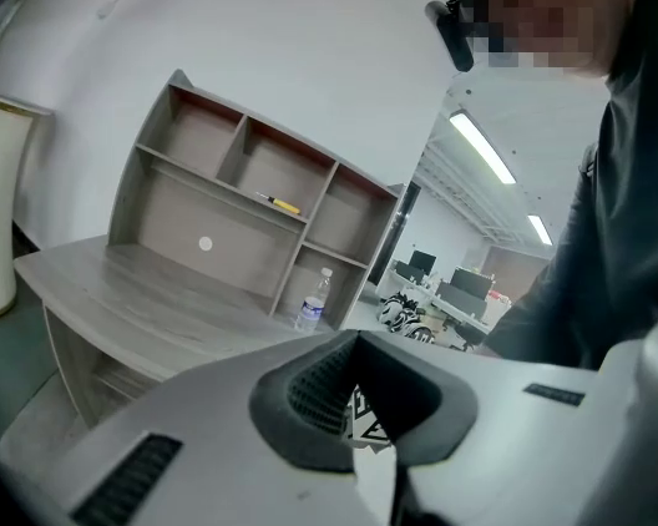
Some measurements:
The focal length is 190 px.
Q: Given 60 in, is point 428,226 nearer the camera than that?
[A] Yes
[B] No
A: B
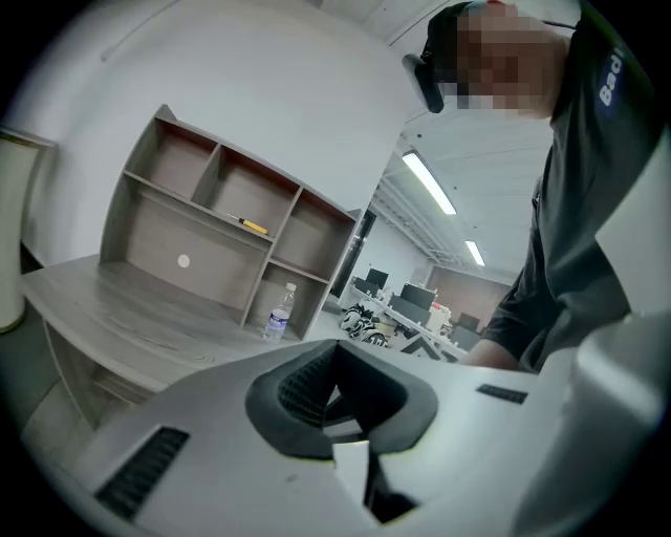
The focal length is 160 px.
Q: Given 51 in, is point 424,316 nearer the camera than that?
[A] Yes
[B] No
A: B
